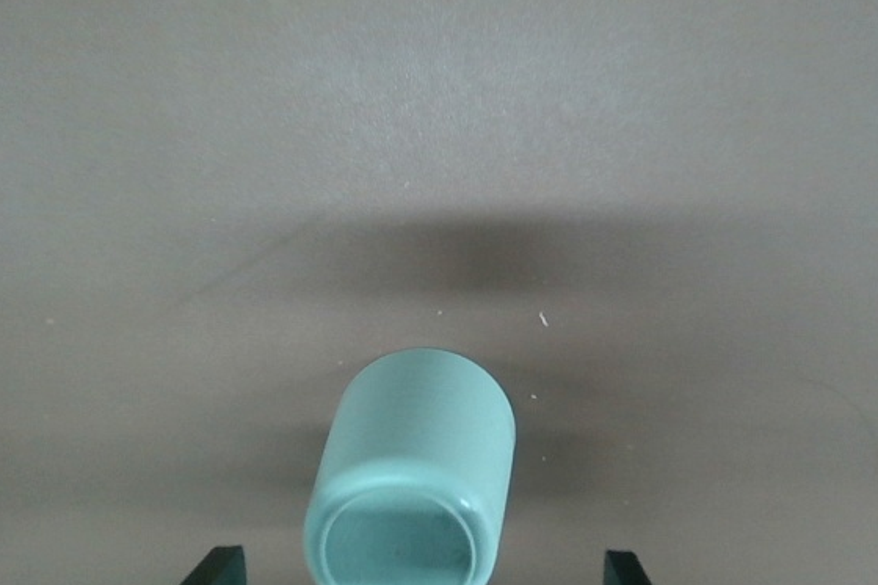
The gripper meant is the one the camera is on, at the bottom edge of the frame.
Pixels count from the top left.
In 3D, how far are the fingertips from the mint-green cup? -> ~14 millimetres.
